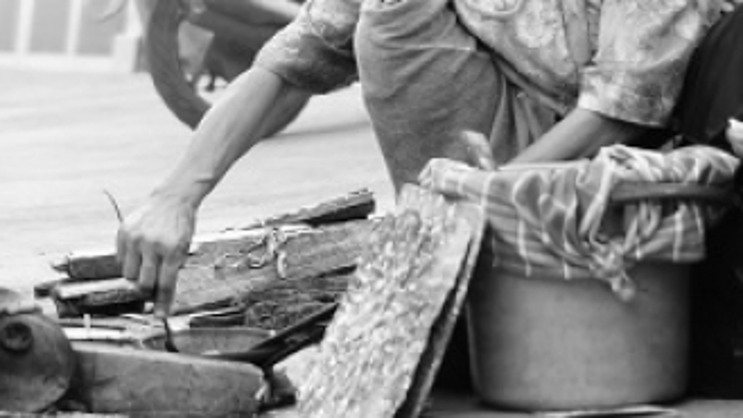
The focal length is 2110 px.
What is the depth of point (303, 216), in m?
3.90
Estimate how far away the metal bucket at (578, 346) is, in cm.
294.7
